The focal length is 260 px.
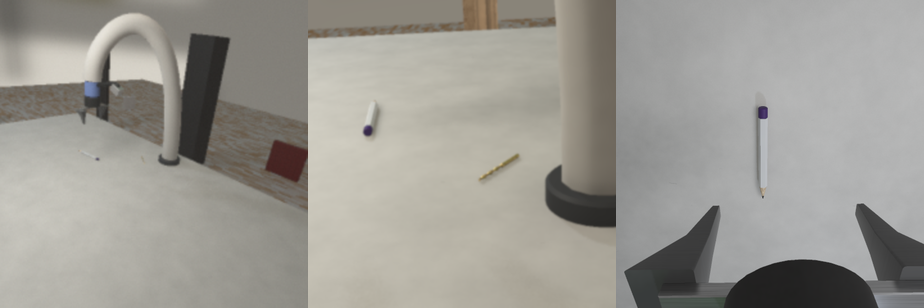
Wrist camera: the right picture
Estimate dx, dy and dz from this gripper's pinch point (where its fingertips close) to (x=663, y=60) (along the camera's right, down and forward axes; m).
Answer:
(-0.118, -0.127, 0.115)

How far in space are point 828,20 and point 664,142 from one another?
0.218 m

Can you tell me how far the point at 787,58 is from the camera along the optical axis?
0.265 meters

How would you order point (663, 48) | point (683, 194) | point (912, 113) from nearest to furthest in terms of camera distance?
point (663, 48) → point (912, 113) → point (683, 194)

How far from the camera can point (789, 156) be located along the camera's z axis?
313mm

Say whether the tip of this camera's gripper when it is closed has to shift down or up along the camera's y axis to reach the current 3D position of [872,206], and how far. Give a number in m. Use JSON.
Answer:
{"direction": "down", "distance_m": 0.037}

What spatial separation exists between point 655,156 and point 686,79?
0.103 meters

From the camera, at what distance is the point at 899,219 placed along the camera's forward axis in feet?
1.160

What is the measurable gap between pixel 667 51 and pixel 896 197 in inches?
12.49

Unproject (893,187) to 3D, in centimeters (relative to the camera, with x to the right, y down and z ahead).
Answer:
(15.6, 4.2, 33.1)

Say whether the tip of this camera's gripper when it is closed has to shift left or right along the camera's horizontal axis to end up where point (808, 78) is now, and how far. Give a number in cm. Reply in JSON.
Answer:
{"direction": "right", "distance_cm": 3.0}

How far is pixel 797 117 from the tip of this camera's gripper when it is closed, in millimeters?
160

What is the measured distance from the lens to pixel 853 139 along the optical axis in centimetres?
30.3

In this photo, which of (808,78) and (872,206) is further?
(872,206)

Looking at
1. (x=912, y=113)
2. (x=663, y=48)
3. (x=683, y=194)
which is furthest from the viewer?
(x=683, y=194)

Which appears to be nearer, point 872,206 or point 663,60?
point 663,60

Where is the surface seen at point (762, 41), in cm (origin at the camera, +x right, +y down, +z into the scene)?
(-0.8, -11.0, 25.8)

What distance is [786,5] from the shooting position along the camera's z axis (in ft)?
0.800

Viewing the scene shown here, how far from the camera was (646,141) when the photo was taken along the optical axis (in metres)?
0.305

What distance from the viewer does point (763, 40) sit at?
0.844 feet

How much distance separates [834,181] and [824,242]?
0.102 m

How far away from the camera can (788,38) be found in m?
0.256

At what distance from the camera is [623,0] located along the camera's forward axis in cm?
24.3

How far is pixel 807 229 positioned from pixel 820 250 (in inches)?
1.79

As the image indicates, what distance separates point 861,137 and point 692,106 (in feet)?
0.634

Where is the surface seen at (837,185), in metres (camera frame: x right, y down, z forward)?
(0.085, 0.039, 0.330)
